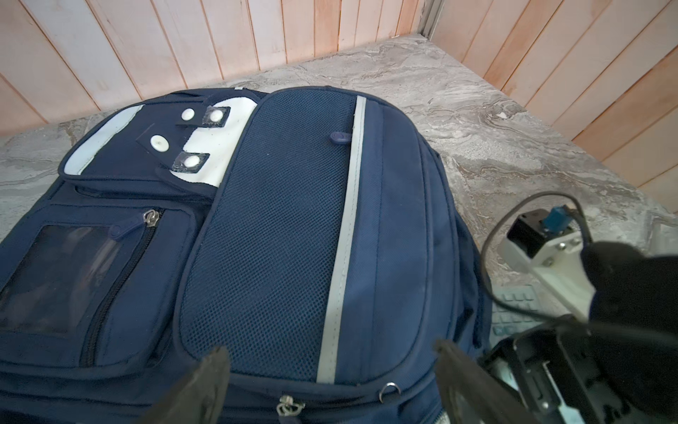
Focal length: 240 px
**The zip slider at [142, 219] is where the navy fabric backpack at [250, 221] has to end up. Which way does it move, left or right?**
Left.

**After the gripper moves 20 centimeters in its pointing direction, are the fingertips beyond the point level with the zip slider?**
Yes.

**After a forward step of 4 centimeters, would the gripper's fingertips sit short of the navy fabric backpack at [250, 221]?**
Yes.

